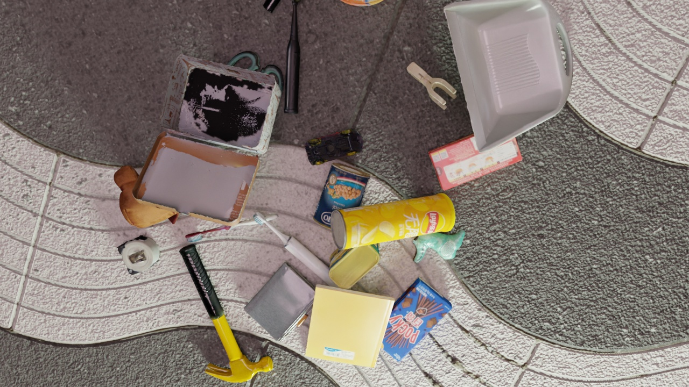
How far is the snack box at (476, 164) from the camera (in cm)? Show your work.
Edge pixels: (435, 171), (516, 139)
Physical span across the view ≈ 15.7 cm
Span in pixels = √((516 − 435)² + (171 − 139)²) = 87 px
Focal length ≈ 490 px
Depth = focal length × physical span ÷ span in pixels = 490 × 15.7 ÷ 87 = 88.4 cm
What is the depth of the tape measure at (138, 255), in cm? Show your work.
Edge pixels: (123, 261), (158, 245)
Physical span across the view ≈ 7.4 cm
Span in pixels = √((158 − 123)² + (261 − 245)²) = 38 px
Depth = focal length × physical span ÷ span in pixels = 490 × 7.4 ÷ 38 = 95.4 cm
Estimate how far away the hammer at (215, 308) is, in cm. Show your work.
Edge pixels: (182, 247), (266, 372)
Physical span across the view ≈ 29.8 cm
Span in pixels = √((266 − 182)² + (372 − 247)²) = 151 px
Depth = focal length × physical span ÷ span in pixels = 490 × 29.8 ÷ 151 = 96.7 cm
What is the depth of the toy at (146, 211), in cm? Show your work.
Edge pixels: (117, 170), (174, 223)
Physical span across the view ≈ 14.2 cm
Span in pixels = √((174 − 117)² + (223 − 170)²) = 78 px
Depth = focal length × physical span ÷ span in pixels = 490 × 14.2 ÷ 78 = 89.2 cm
